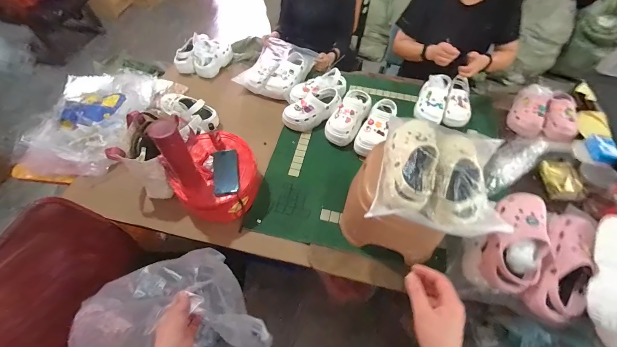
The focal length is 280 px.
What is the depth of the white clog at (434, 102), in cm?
119.5
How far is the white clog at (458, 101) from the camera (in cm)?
120.4
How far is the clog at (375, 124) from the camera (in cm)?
110.0
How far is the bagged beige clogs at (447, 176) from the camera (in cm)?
68.7
